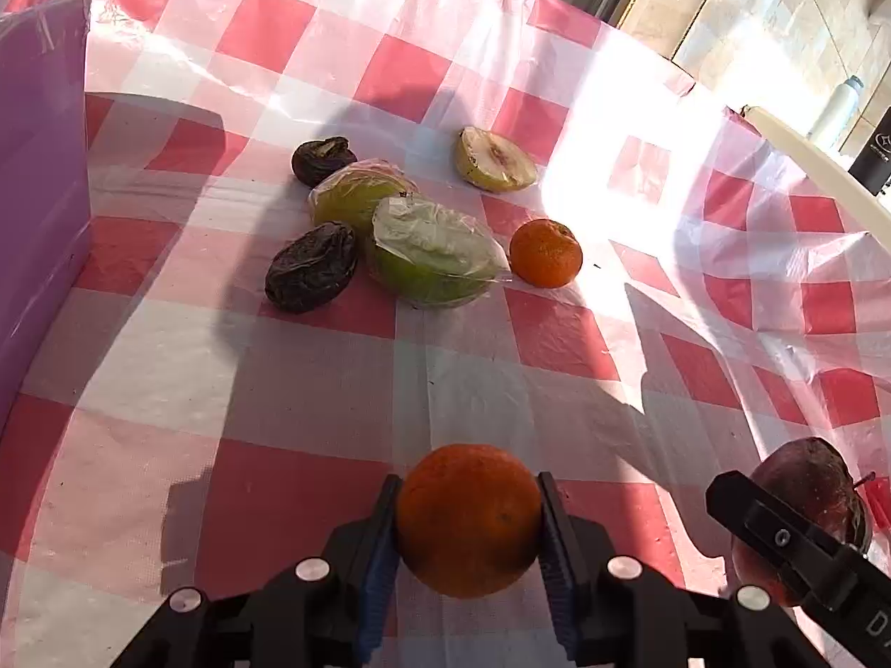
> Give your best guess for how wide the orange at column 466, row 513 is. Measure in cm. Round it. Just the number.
3
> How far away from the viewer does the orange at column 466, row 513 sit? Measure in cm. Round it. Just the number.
9
